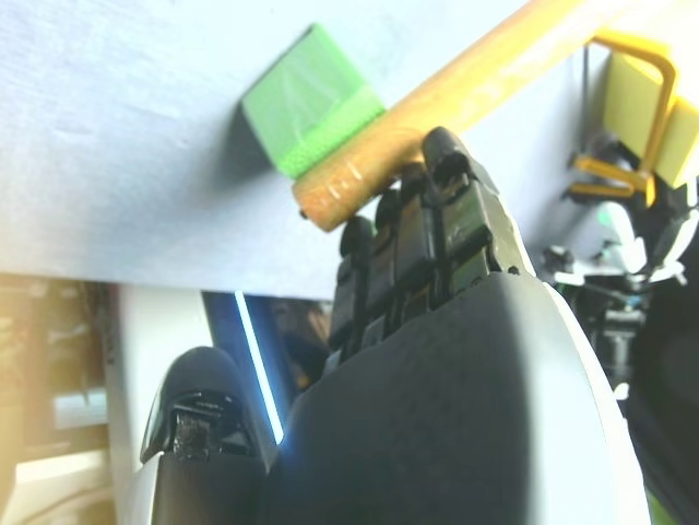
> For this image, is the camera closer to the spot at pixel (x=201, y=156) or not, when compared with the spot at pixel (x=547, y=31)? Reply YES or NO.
NO
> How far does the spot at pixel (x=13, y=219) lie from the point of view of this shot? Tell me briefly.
Maybe 0.201 m.
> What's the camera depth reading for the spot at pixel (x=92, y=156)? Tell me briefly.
Roughly 0.193 m from the viewpoint.
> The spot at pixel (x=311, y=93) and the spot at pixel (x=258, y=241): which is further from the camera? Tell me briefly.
I think the spot at pixel (x=258, y=241).
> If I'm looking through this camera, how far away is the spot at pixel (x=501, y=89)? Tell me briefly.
Maybe 0.156 m.
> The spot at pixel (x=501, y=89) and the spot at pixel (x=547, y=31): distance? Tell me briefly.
It's about 0.027 m.
